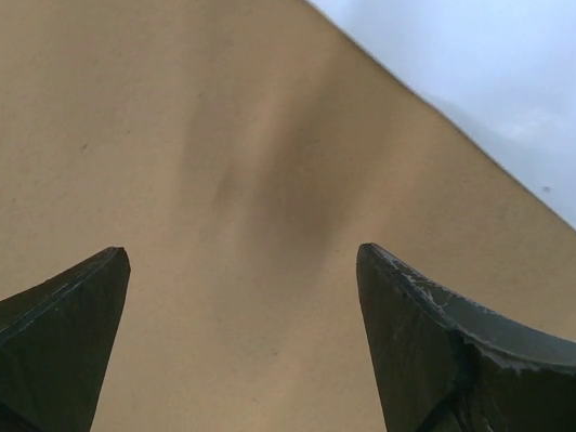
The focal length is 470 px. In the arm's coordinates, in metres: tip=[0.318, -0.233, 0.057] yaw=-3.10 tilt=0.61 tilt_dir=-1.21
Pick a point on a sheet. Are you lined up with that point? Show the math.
Sheet: at (535, 15)
Going straight down, the gripper lands at: (267, 215)
Offset right in the picture ≈ 0.088 m
Offset up in the picture ≈ 0.074 m
Picture right, in the arm's axes = (cos(yaw), sin(yaw)) = (cos(-3.10), sin(-3.10)) = (-0.999, -0.042)
Picture up, in the arm's axes = (-sin(yaw), cos(yaw)) = (0.042, -0.999)
Move = offset right × picture right + offset up × picture up = 0.088 × (-0.999, -0.042) + 0.074 × (0.042, -0.999) = (-0.085, -0.078) m
New position = tip + move = (0.318, -0.233) + (-0.085, -0.078) = (0.233, -0.311) m
Length of the move = √((-0.085)² + (-0.078)²) = 0.115 m
Lined up (within 0.02 m)? 0.115 ≥ 0.02, so no
